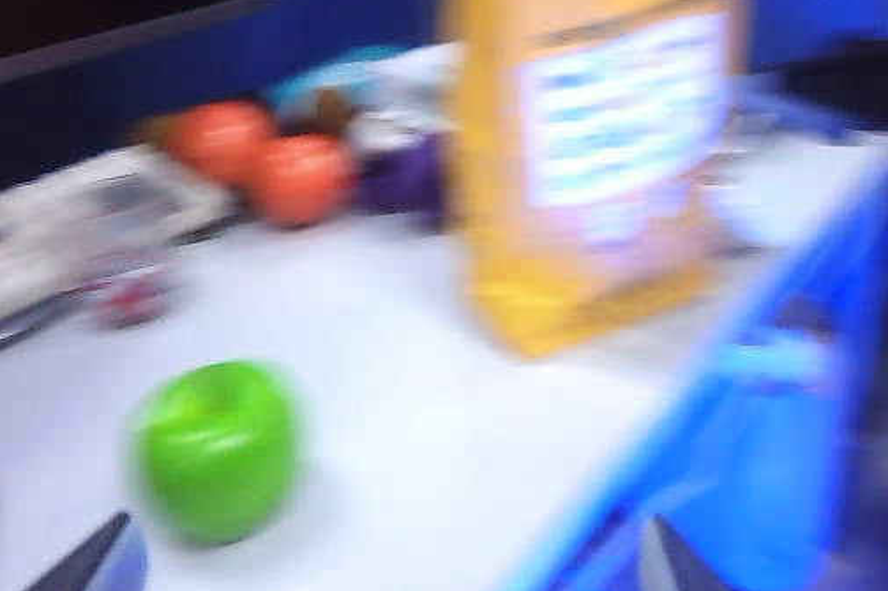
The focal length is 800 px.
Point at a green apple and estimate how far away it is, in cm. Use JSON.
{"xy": [216, 431], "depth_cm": 36.7}
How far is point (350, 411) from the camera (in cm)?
47.4
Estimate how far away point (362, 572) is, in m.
0.371
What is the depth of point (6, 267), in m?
0.590
